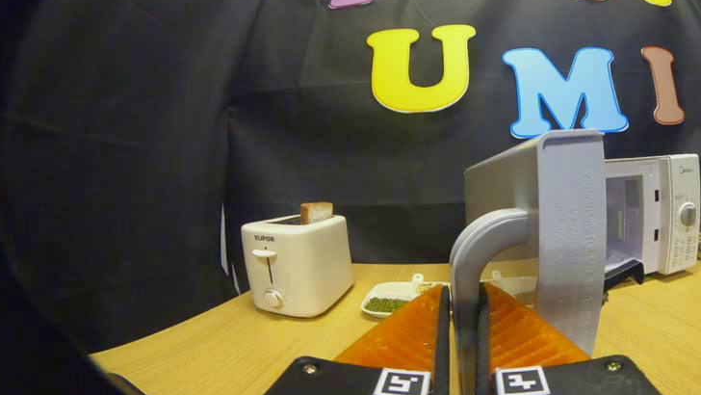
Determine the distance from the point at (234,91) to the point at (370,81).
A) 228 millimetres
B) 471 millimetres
B
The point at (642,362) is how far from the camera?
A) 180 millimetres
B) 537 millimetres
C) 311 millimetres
A
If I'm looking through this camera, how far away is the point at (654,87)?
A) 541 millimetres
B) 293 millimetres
A
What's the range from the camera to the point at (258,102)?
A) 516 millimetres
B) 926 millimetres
B
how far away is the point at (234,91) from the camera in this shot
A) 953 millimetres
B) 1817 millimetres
A
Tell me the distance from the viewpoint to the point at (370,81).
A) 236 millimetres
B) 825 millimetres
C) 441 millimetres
B
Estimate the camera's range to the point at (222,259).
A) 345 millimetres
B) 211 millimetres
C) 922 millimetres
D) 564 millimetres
C
